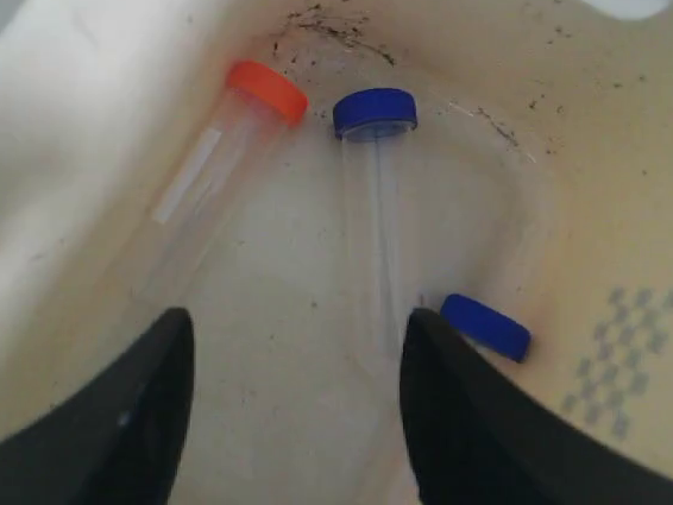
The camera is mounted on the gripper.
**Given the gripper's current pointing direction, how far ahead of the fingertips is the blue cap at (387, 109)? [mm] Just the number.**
128

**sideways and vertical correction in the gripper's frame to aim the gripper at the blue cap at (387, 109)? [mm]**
right 35 / up 22

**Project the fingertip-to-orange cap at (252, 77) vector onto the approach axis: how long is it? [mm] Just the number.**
138

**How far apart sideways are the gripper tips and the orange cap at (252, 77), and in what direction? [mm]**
left 19

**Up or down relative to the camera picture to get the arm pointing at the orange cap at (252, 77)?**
up

